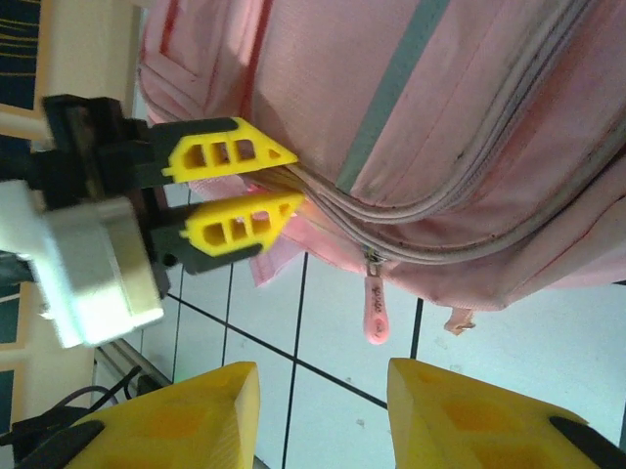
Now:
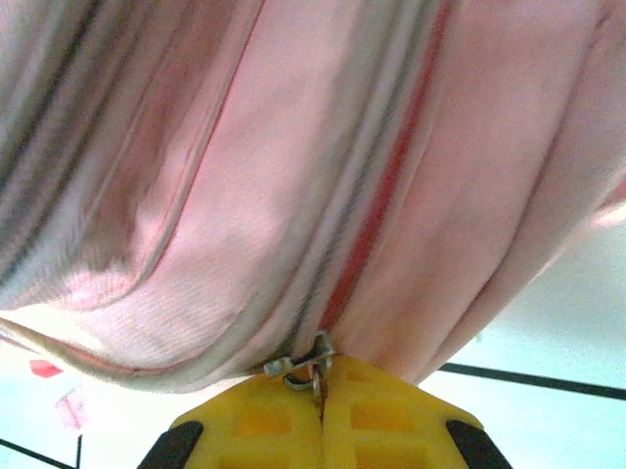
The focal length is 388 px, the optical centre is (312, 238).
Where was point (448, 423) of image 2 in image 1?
on the gripper
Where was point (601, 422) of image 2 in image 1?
out of view
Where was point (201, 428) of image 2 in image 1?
on the gripper
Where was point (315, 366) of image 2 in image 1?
on the gripper
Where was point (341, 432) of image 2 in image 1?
on the gripper
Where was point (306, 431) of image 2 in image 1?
on the gripper
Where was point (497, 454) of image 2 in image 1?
on the gripper
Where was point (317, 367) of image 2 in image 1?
on the gripper
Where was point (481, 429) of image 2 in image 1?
on the gripper
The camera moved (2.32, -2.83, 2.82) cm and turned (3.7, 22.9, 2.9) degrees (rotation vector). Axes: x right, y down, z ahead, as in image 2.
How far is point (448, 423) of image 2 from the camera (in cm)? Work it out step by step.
In image 1: it moves with the camera, so can't triangulate
Estimated depth ≈ 6.2 cm
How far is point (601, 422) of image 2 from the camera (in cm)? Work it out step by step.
In image 1: out of view, so can't triangulate
Estimated depth ≈ 13.7 cm
